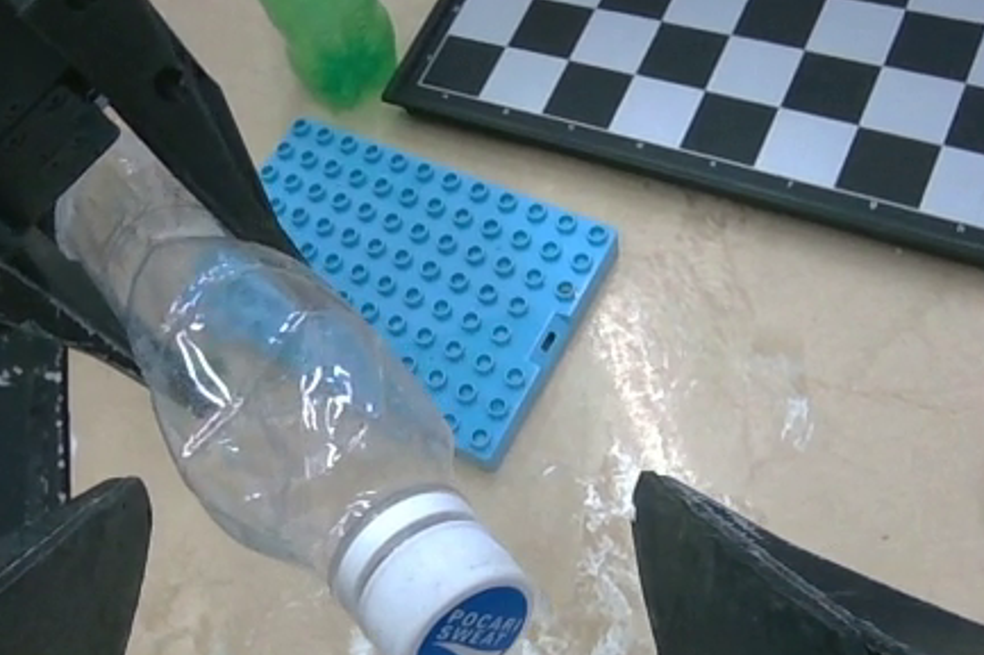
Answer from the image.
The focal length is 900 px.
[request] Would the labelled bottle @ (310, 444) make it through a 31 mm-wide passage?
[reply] No.
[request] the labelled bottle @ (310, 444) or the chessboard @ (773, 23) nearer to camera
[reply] The closer one is the labelled bottle.
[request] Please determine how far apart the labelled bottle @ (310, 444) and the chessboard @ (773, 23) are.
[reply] About 37.7 cm, straight-line.
